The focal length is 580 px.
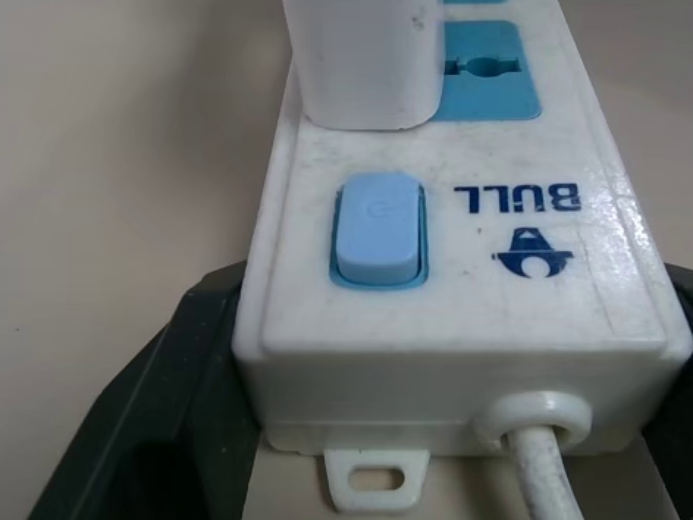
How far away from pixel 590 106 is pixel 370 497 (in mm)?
73

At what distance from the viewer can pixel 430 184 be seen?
0.279 feet

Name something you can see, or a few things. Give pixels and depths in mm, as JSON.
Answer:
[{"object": "light blue switch", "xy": [379, 229], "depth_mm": 76}, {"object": "power strip", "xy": [501, 244], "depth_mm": 77}]

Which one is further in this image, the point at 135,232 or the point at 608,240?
the point at 135,232

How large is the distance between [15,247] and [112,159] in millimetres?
30

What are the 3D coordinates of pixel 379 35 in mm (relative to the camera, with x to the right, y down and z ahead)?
(5, -32, 81)

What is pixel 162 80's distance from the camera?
0.531 feet

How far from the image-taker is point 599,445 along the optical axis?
84 mm

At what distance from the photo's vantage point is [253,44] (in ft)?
0.562

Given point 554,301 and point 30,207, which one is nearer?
point 554,301

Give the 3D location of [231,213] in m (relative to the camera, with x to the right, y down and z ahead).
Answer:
(-0.025, -0.010, 0.127)

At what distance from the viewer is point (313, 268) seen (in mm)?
77

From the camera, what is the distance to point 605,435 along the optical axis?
0.268 ft

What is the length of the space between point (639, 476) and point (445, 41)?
0.270 ft

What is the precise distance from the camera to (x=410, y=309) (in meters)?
0.072

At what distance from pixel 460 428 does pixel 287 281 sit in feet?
0.106

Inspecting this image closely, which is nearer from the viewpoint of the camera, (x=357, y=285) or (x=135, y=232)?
(x=357, y=285)

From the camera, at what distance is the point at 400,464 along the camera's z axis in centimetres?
8.8
